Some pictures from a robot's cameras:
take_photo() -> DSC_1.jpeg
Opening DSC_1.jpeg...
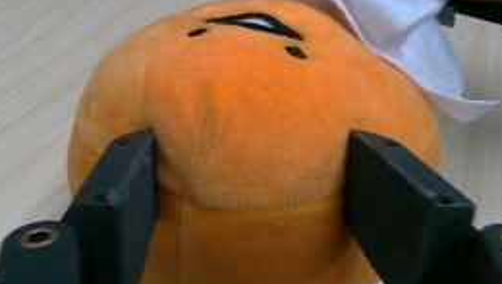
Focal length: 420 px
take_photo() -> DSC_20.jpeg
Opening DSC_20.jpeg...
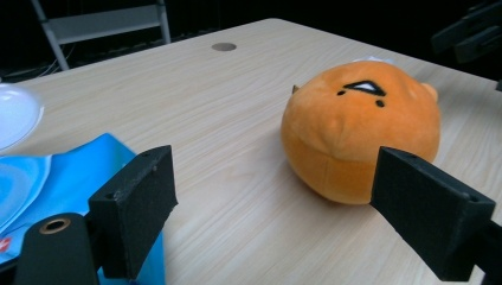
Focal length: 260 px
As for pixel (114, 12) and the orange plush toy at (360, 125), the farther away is pixel (114, 12).
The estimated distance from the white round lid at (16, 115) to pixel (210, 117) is 0.18 meters.
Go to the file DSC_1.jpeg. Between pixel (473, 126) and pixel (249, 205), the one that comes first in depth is pixel (249, 205).
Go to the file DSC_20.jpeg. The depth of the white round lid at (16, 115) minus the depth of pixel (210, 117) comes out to -0.14 meters.
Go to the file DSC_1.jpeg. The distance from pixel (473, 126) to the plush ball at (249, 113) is 0.24 meters.
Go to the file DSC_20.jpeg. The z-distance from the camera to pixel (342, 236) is 0.20 meters.
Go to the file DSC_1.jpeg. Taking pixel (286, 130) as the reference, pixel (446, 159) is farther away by 0.16 meters.
